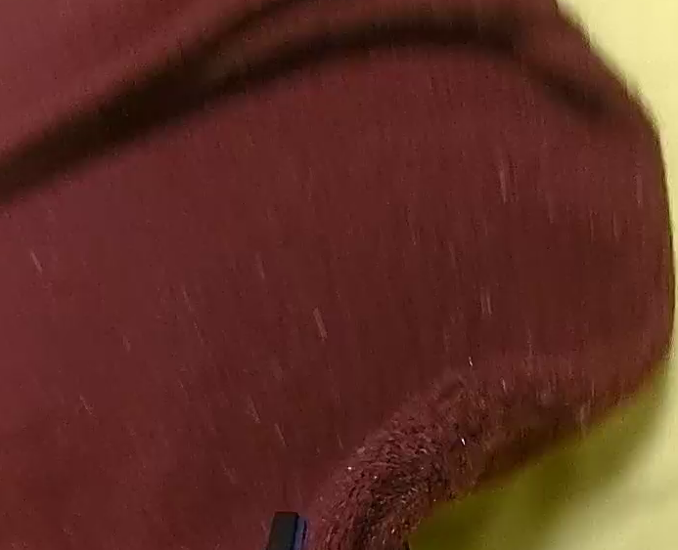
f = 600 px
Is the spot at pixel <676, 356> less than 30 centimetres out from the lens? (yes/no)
Yes.

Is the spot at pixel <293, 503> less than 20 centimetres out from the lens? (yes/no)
Yes.

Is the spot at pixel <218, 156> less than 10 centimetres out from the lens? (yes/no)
No.

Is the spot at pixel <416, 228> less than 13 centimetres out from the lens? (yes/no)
No.

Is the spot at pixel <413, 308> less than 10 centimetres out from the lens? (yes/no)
No.

